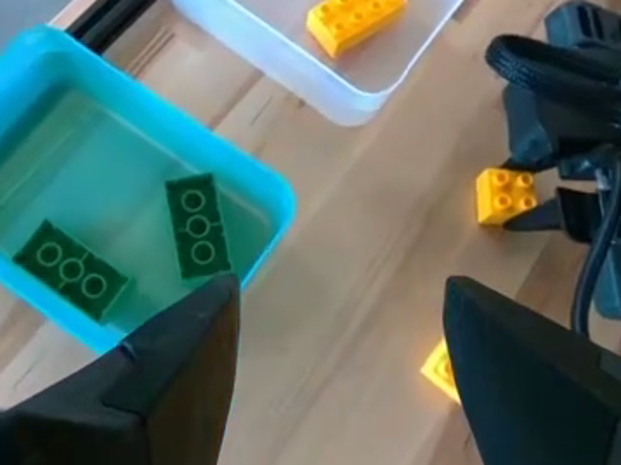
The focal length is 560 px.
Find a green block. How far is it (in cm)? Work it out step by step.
Location: (189, 191)
Edge pixels: (174, 231), (221, 221)
Size in pixels = √((221 − 174)² + (231 − 221)²) = 48 px
True size ≈ 2.9 cm
Distance = focal length × true size ÷ size in pixels = 560 × 2.9 ÷ 48 = 33.8 cm
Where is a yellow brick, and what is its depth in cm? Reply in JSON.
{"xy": [356, 13], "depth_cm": 38.5}
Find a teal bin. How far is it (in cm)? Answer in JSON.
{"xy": [47, 158], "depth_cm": 36.2}
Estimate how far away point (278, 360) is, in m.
0.34
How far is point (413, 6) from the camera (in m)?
0.42
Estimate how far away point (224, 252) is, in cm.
33.6
